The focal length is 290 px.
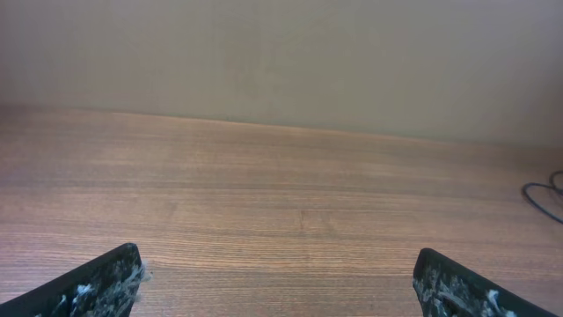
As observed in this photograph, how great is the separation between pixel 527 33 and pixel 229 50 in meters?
0.603

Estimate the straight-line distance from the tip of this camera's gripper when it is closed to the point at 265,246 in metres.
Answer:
0.241

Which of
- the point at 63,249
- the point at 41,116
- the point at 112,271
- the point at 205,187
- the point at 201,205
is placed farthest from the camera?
the point at 41,116

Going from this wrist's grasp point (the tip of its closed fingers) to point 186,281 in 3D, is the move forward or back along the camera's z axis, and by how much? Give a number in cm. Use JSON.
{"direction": "forward", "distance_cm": 18.1}

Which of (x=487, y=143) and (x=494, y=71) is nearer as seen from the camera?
(x=494, y=71)

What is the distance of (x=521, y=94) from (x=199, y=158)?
71.8 centimetres

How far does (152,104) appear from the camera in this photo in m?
0.597

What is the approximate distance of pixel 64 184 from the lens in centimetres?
37.4

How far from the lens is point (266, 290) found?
27.9cm

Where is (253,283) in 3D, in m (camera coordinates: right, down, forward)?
(-0.028, 0.124, 0.284)

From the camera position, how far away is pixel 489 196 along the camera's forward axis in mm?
481

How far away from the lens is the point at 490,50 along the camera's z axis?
0.587 meters

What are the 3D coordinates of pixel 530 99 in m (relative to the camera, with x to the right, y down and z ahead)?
(0.573, -0.137, 0.652)

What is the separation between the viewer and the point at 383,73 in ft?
1.963

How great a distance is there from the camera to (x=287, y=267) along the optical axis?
30.5 cm

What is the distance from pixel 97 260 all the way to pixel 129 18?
0.568 metres

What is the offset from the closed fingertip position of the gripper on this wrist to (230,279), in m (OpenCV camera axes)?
(-0.051, 0.086, 0.189)

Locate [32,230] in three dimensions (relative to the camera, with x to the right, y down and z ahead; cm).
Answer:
(-26.8, 7.6, 30.4)

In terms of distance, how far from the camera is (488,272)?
1.097 ft

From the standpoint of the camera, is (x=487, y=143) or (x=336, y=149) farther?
(x=487, y=143)

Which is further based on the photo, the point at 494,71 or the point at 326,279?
the point at 494,71

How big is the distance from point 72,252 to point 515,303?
13.89 inches

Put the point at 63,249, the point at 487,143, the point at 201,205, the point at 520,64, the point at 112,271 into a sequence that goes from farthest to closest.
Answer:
the point at 487,143, the point at 520,64, the point at 201,205, the point at 63,249, the point at 112,271

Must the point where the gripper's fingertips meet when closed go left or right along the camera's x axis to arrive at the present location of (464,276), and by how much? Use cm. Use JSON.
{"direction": "right", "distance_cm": 4.8}

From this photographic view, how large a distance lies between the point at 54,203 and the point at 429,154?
2.107 feet

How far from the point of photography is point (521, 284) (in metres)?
0.324

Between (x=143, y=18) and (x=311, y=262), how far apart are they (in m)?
0.509
